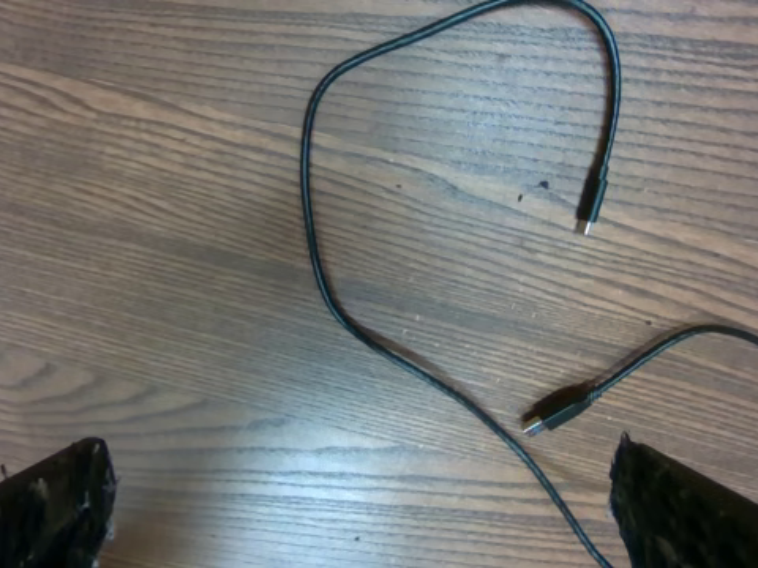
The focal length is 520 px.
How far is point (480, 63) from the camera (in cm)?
26.1
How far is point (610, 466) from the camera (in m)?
0.309
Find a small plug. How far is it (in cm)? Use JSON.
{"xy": [561, 407], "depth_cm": 29.6}
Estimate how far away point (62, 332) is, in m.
0.299
